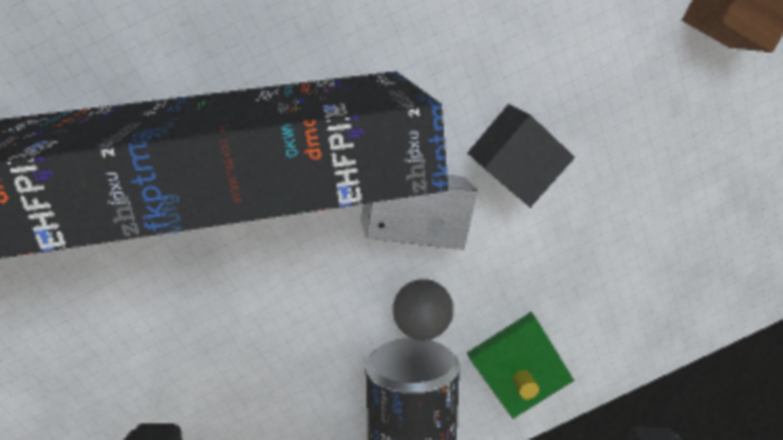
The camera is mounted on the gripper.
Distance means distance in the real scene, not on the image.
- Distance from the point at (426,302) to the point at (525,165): 10.9 cm
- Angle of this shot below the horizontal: 69 degrees
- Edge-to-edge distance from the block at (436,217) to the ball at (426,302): 3.0 cm
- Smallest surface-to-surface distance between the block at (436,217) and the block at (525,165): 1.3 cm
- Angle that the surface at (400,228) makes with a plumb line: 90 degrees
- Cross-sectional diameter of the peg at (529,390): 1.5 cm
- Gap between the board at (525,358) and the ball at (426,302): 4.5 cm
